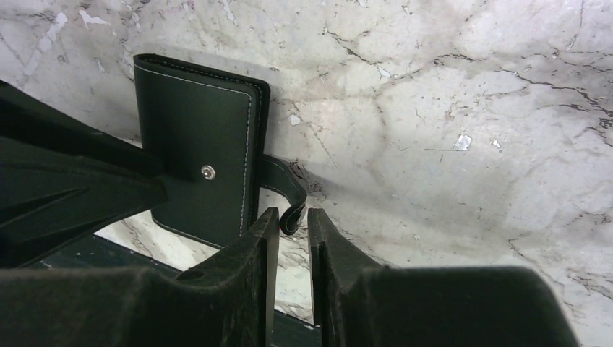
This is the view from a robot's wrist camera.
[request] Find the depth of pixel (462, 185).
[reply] 153 millimeters
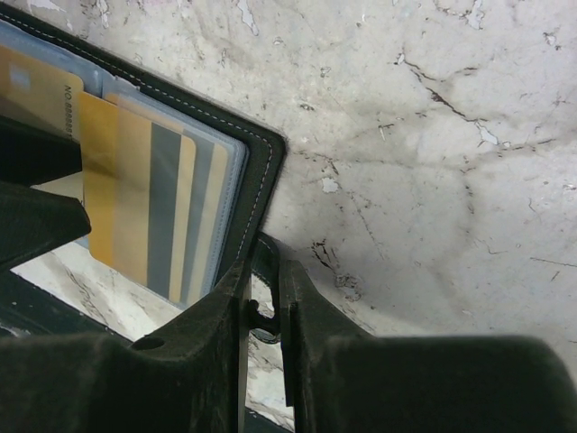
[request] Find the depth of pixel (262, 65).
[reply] 124 millimeters
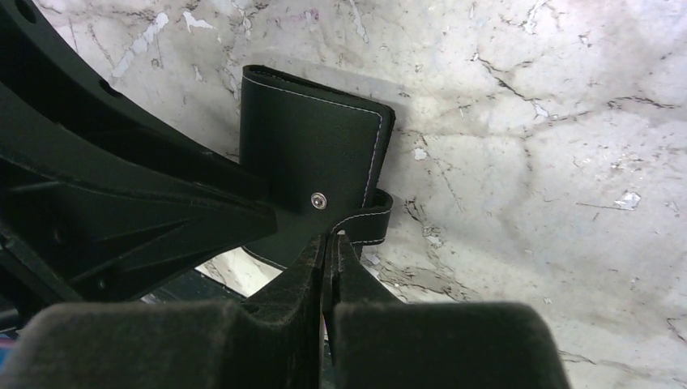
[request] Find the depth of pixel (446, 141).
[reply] 152 millimeters
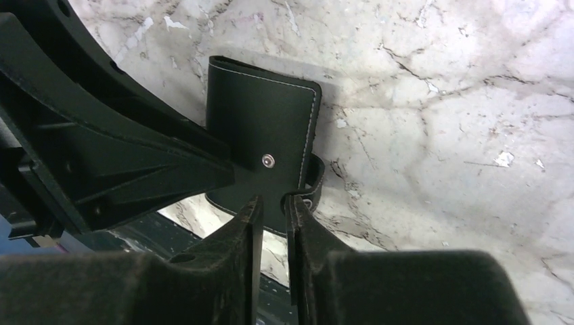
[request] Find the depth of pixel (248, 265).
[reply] 85 millimeters
